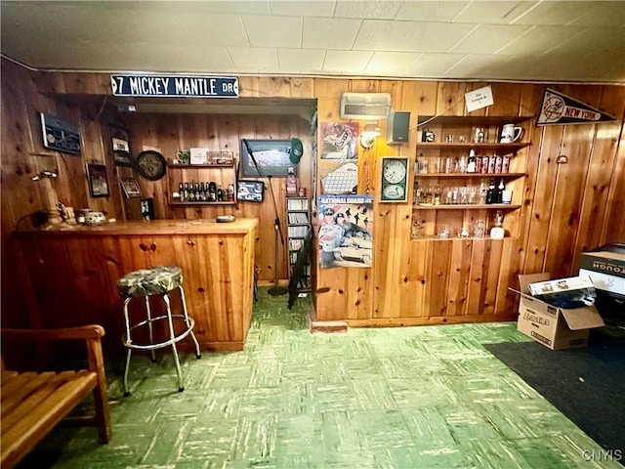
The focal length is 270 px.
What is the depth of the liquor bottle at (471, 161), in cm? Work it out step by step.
Edges: (472, 149), (470, 173)
True size ≈ 23.2 cm
Size in pixels = √((472 − 470)² + (173 − 149)²) = 24 px
Depth = focal length × true size ÷ size in pixels = 270 × 23.2 ÷ 24 = 261.0 cm
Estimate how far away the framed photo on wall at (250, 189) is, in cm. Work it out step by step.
Edges: (236, 191), (264, 191)
True size ≈ 36.3 cm
Size in pixels = 264 − 236 = 28 px
Depth = focal length × true size ÷ size in pixels = 270 × 36.3 ÷ 28 = 350.0 cm
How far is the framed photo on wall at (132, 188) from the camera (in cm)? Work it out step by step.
Edges: (127, 177), (134, 197)
True size ≈ 24.4 cm
Size in pixels = √((134 − 127)² + (197 − 177)²) = 21 px
Depth = focal length × true size ÷ size in pixels = 270 × 24.4 ÷ 21 = 313.7 cm
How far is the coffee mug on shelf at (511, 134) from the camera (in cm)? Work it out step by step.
Edges: (500, 133), (523, 133)
True size ≈ 21.1 cm
Size in pixels = 523 − 500 = 23 px
Depth = focal length × true size ÷ size in pixels = 270 × 21.1 ÷ 23 = 247.7 cm
